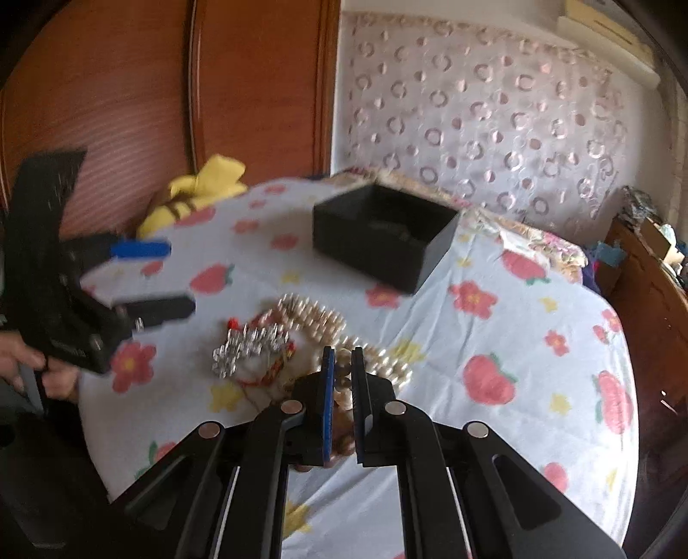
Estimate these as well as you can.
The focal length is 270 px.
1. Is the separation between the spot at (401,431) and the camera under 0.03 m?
no
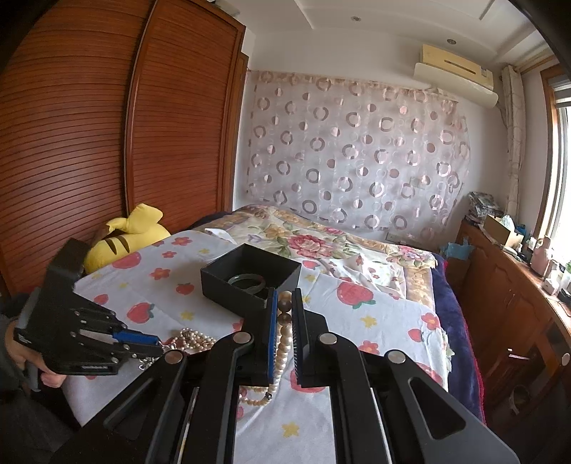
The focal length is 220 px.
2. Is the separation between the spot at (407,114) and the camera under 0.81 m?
no
